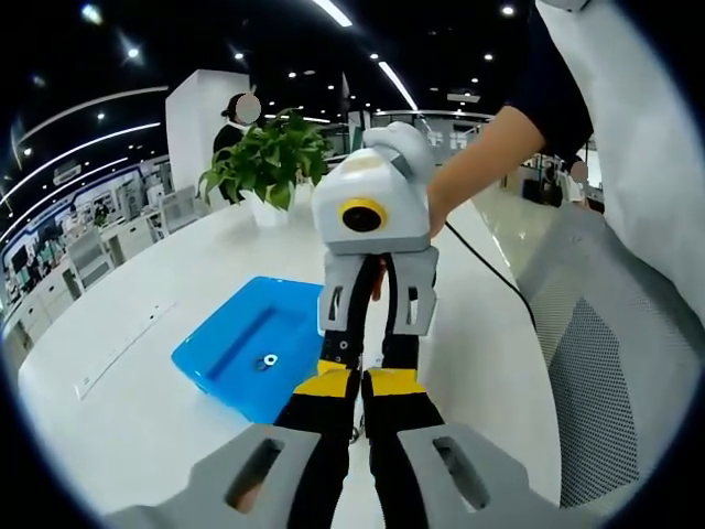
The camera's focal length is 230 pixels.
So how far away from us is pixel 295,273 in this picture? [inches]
15.9
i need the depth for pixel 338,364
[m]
0.144
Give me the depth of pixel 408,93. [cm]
433.9
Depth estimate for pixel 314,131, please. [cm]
55.9
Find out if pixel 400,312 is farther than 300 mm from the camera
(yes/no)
no
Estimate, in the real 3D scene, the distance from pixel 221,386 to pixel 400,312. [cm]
20.4
